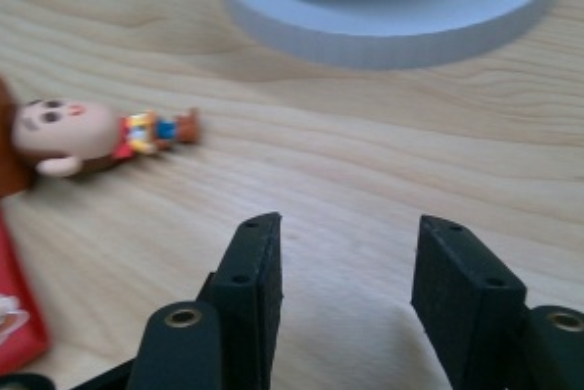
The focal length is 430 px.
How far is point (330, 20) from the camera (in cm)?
17.1
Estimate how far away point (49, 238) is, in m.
0.14
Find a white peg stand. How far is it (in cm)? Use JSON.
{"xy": [381, 34], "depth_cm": 16.3}
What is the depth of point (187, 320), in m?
0.07
